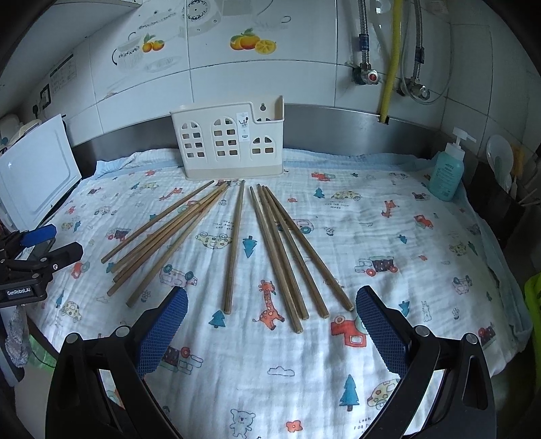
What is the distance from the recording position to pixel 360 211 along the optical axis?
0.29 m

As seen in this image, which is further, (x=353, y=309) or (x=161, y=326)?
(x=353, y=309)

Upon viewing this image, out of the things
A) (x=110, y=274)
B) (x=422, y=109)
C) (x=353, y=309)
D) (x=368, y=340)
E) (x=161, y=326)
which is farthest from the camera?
(x=422, y=109)

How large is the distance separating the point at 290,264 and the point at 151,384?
0.20 m

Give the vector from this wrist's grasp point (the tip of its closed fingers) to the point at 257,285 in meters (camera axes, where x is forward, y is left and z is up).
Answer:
(0.083, 0.014, -0.022)

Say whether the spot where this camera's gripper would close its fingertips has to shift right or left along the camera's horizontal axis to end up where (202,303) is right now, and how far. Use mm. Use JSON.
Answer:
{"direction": "left", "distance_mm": 70}

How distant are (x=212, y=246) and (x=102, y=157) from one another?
56.3 centimetres

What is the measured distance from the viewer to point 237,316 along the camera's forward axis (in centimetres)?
18.6

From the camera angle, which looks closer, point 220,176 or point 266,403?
point 266,403

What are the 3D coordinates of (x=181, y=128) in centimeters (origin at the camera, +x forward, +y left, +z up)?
(30.7, 15.3, 17.7)

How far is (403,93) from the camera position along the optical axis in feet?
1.11

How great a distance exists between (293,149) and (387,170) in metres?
0.22

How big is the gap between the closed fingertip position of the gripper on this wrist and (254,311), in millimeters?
76

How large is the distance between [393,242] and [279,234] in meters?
0.16

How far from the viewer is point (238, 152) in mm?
339

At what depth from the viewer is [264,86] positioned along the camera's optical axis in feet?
1.26

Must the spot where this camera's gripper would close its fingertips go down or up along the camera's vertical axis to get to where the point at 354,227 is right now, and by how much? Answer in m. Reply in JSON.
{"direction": "up", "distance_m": 0.039}

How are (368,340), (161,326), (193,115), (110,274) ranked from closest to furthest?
1. (161,326)
2. (368,340)
3. (110,274)
4. (193,115)

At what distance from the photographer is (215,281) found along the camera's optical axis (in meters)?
0.21

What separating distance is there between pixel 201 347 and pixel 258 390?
0.07 meters

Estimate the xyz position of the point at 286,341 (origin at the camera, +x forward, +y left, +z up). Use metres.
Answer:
(0.167, -0.015, -0.100)

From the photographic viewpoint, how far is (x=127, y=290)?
202 mm

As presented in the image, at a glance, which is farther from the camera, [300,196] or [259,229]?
[300,196]

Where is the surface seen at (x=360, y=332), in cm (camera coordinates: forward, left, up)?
(16.3, -8.4, -9.5)

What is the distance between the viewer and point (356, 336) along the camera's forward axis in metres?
0.16

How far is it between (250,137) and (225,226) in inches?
6.18

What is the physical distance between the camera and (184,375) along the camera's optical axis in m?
0.14
